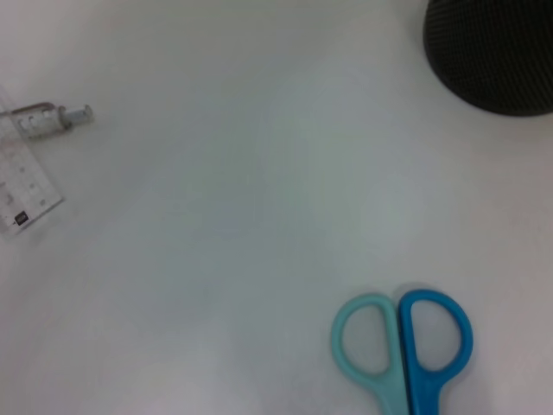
what's the real distance the ruler @ (22, 185) to point (67, 344)
Use centimeters. Tell me briefly. Answer: About 7.0 centimetres.
the depth at point (232, 169)? Use centimeters. Tell me briefly. Answer: It's roughly 22.8 centimetres from the lens.
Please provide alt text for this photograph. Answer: Several stationery items and a black mesh object lie near the edges of a pale, mostly empty surface.
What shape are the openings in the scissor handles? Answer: Rounded, elongated ovals
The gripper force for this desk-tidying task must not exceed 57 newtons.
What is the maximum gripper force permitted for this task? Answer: The maximum permitted gripper force is 57 newtons.
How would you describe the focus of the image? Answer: Soft and slightly blurry
